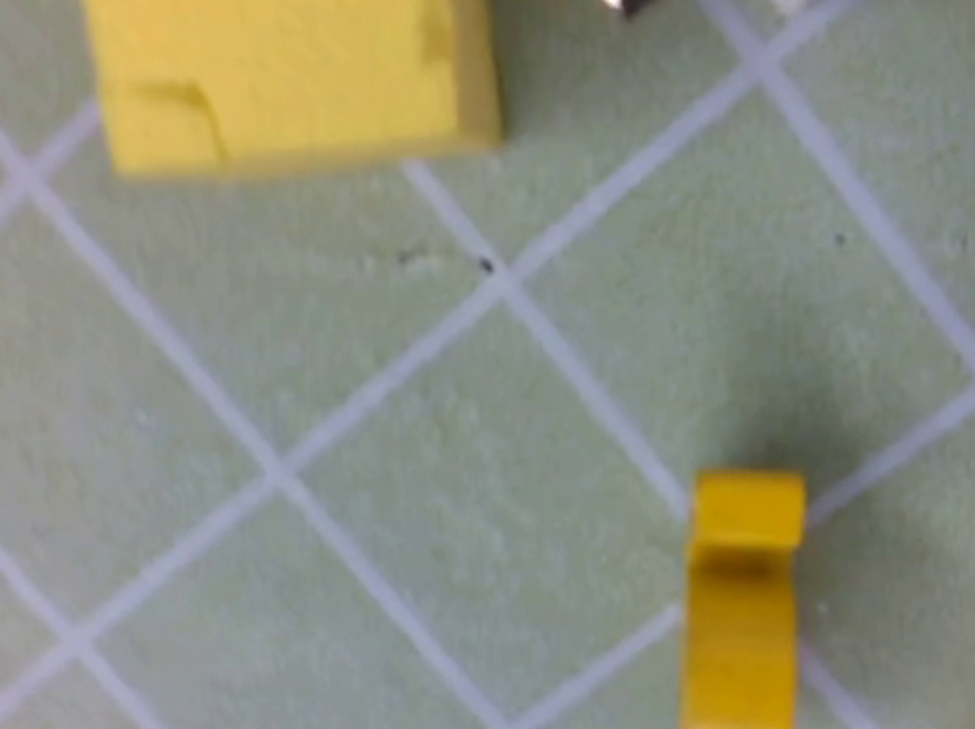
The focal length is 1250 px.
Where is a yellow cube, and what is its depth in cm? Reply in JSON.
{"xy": [292, 75], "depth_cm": 11.9}
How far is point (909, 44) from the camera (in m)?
0.144
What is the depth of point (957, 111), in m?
0.145
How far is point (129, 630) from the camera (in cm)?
17.3
